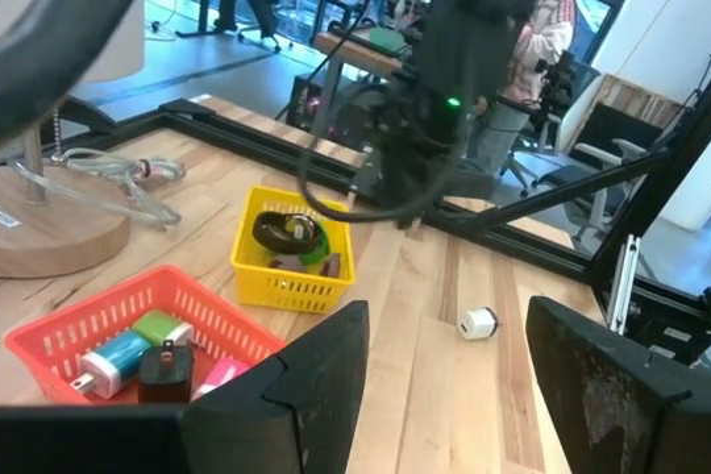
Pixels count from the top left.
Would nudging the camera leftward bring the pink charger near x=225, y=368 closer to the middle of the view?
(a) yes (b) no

(a) yes

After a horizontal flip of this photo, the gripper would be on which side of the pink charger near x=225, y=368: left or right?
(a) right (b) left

(b) left

